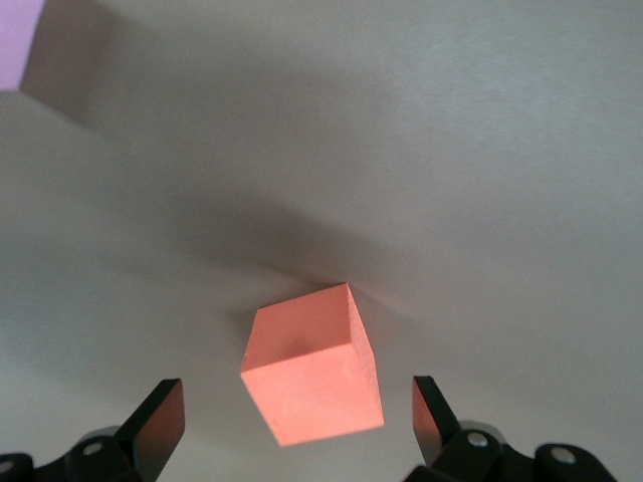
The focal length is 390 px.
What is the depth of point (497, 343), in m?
0.26
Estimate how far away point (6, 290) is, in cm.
25.6
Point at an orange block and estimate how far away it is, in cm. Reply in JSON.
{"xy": [312, 370], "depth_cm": 19.7}
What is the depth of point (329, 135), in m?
0.21
